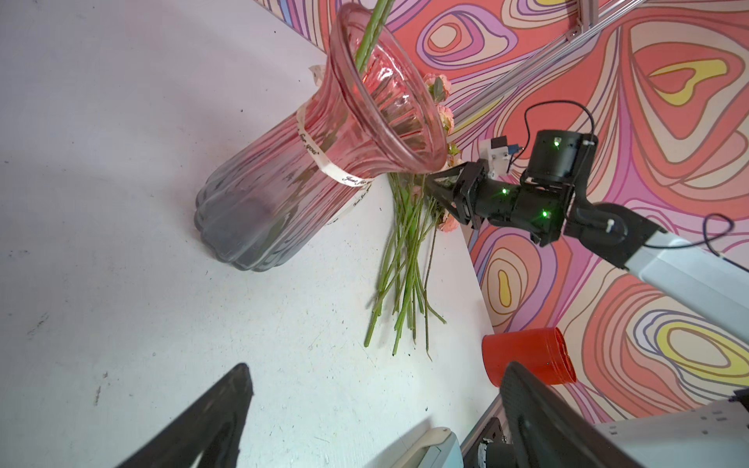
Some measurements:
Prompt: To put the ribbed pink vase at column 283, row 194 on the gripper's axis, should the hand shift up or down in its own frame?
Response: Up.

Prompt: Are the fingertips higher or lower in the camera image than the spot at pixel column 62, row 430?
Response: Higher.

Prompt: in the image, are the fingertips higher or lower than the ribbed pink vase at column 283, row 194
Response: Lower.

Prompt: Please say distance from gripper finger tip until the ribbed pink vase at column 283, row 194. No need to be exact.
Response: About 136 mm.

